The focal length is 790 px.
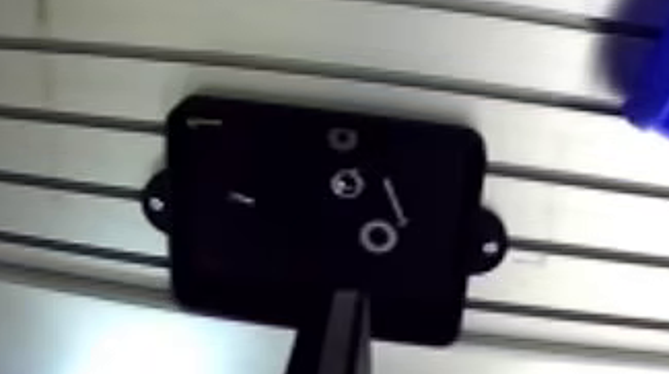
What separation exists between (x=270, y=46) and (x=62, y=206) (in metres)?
0.199

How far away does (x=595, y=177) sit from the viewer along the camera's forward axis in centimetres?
48.3

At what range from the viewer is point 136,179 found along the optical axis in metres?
0.529

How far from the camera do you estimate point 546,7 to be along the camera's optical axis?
1.444 feet

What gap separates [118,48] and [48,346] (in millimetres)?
246

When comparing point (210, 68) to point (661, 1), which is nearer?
point (661, 1)

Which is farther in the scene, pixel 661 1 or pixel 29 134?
pixel 29 134

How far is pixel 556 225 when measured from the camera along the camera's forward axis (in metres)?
0.494

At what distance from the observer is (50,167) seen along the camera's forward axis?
53.6 cm

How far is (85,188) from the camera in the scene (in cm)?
54.3

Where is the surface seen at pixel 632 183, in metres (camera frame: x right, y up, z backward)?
(0.190, 0.003, -0.481)

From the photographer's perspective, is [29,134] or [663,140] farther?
[29,134]

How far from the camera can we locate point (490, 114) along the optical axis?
1.553 ft

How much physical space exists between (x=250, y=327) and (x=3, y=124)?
0.230 metres

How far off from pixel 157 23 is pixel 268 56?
0.244ft

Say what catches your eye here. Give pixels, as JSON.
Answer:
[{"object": "ring", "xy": [377, 237]}]

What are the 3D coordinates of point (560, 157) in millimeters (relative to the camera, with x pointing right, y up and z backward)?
(140, 19, -476)

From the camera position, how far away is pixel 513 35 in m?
0.452
